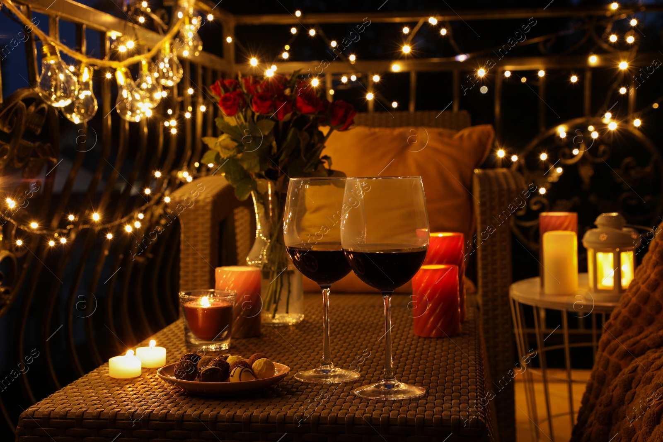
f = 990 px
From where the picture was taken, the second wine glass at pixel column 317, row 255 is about one hundred fifteen centimetres away.
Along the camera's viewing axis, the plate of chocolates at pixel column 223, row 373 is one hundred eight centimetres out.
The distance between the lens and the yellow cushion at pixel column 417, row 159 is one hundred eighty-nine centimetres.
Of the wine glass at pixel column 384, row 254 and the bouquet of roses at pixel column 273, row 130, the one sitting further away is the bouquet of roses.
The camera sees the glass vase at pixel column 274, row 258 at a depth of one hundred forty-two centimetres.
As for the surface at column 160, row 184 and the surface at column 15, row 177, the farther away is the surface at column 160, row 184.
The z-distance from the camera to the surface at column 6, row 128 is one hundred fifty centimetres.
